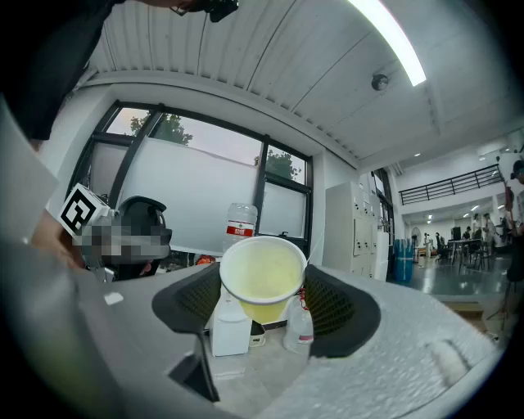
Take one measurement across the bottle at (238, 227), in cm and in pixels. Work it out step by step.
Actual span ≈ 20.6 cm
Endpoints: (226, 226), (253, 230)
Apparent span = √((253 − 226)² + (230 − 226)²) = 27 px
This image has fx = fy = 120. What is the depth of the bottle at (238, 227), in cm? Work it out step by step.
Distance from the camera = focal length × actual span ÷ apparent span = 120 × 20.6 ÷ 27 = 91.6 cm
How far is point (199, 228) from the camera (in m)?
1.281
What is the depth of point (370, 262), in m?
1.256
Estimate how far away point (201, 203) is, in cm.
132.4
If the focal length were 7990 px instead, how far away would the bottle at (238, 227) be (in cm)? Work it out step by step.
Distance from the camera = focal length × actual span ÷ apparent span = 7990 × 20.6 ÷ 27 = 6096.1 cm
